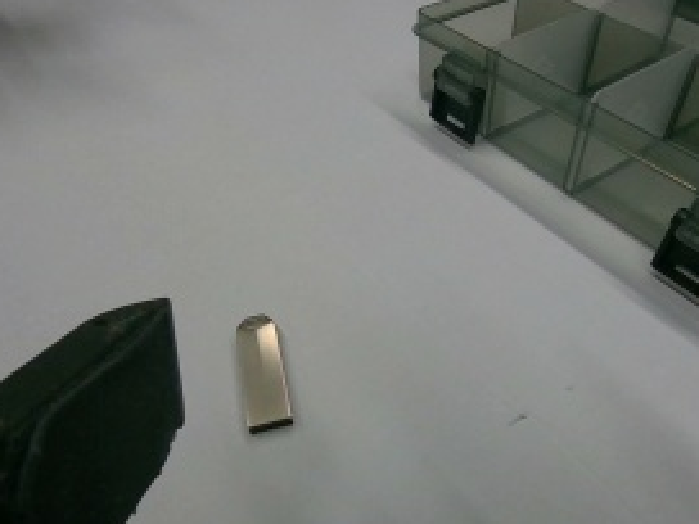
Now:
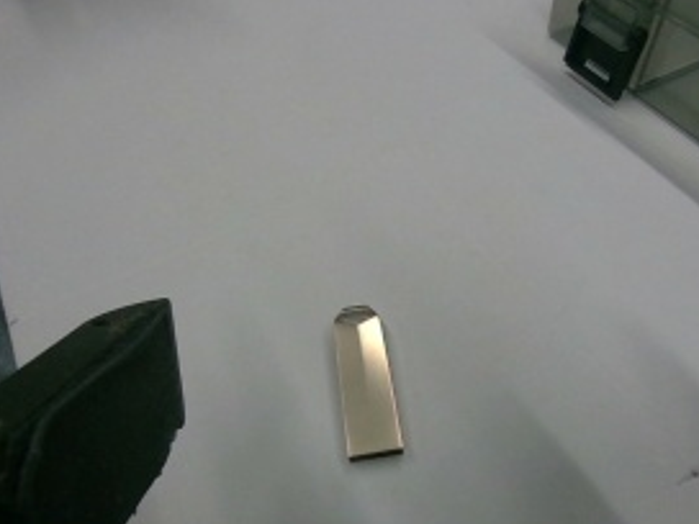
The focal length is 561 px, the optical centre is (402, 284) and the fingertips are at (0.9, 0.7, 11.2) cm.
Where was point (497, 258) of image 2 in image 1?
[372, 271]
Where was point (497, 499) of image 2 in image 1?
[369, 449]
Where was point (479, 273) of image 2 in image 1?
[357, 284]
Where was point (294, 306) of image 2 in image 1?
[204, 321]
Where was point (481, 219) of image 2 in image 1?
[361, 243]
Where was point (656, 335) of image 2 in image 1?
[497, 319]
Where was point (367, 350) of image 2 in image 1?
[263, 347]
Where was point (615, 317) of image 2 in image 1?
[465, 308]
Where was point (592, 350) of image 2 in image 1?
[446, 334]
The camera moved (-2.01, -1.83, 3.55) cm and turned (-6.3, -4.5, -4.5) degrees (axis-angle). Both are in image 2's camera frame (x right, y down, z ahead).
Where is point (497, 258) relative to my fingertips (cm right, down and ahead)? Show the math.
Match in image 1: (372, 271)
Lens distortion: small
Without the rotation = (372, 271) rotated by (6.3, 4.5, 4.5) degrees = (420, 208)
Shift in x = 420 - 497 = -77 px
Pixels from centre = 420 - 402 = 18 px
Depth = (focal length * move right - pixels from centre * move ahead) / shift = (561 * (-2.01) - 18 * 3.55) / (-77) = (-1127.61 - 63.9) / (-77) = -1191.51 / (-77) = 15.5 cm
Right of the camera = (x - centre x) * depth / focal length = (497 - 402) * 15.5 / 561 = 2.6 cm
Down from the camera = (y - centre y) * depth / focal length = (258 - 284) * 15.5 / 561 = -0.7 cm
From the fingertips = (right, down, depth) - fingertips = (2.6, -0.7, 15.5) - (0.9, 0.7, 11.2) = (1.7, -1.4, 4.3) cm
Between the fingers? no
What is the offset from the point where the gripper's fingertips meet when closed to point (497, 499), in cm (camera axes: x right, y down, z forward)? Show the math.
Match in image 1: (369, 449)
Lens distortion: small
Without the rotation = (369, 449) rotated by (6.3, 4.5, 4.5) degrees = (403, 382)
Shift in y = 382 - 499 = -117 px
Pixels from centre = 382 - 284 = 98 px
Depth = (focal length * move down - pixels from centre * move ahead) / shift = (561 * (-1.83) - 98 * 3.55) / (-117) = (-1026.63 - 347.9) / (-117) = -1374.53 / (-117) = 11.7 cm
Right of the camera = (x - centre x) * depth / focal length = (497 - 402) * 11.7 / 561 = 2.0 cm
Down from the camera = (y - centre y) * depth / focal length = (499 - 284) * 11.7 / 561 = 4.5 cm
From the fingertips = (right, down, depth) - fingertips = (2.0, 4.5, 11.7) - (0.9, 0.7, 11.2) = (1.1, 3.8, 0.5) cm
Between the fingers? no
